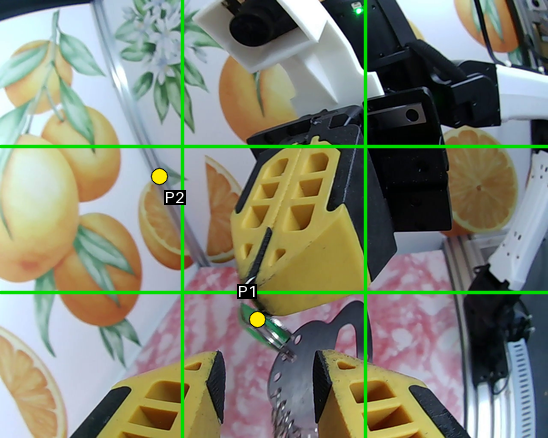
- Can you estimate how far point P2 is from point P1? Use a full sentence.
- distance from point P1 to point P2 is roughly 77.0cm
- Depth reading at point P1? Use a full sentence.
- Point P1 sits 9.2cm from the camera.
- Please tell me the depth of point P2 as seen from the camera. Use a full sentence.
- The distance between the lens and point P2 is 78.1cm.
